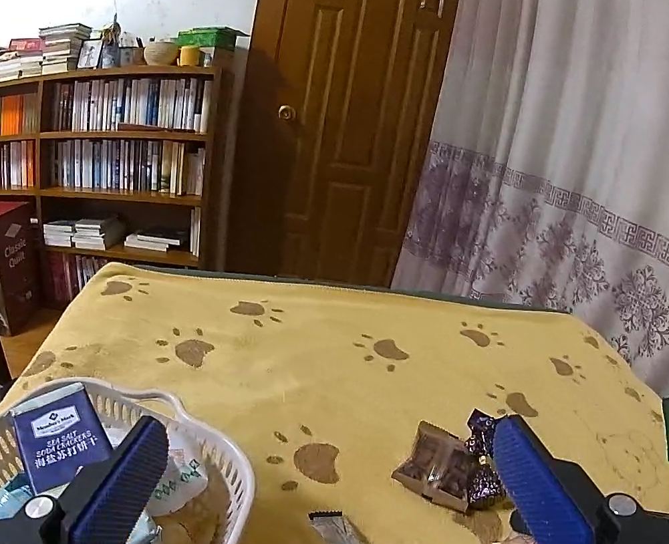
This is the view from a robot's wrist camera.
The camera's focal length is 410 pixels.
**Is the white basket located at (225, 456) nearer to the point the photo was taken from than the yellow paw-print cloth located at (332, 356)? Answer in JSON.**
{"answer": true}

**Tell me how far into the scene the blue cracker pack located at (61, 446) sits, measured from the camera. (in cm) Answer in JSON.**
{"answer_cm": 16.9}

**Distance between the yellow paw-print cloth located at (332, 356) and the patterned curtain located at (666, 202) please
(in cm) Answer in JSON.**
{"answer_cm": 70.2}

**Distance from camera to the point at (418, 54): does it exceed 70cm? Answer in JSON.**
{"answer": true}

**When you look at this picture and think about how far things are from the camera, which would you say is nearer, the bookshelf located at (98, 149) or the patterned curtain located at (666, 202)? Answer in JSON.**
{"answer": "patterned curtain"}

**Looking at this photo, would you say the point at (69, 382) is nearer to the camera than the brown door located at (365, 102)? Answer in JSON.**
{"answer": true}

